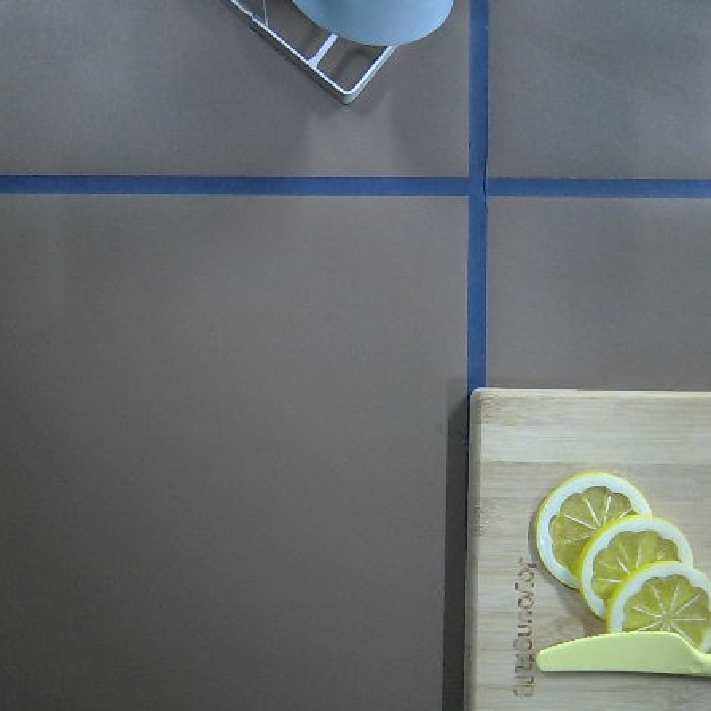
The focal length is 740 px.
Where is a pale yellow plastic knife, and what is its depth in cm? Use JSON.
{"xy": [638, 651], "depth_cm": 36.3}
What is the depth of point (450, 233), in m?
0.389
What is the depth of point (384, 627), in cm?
38.7
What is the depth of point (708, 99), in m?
0.388
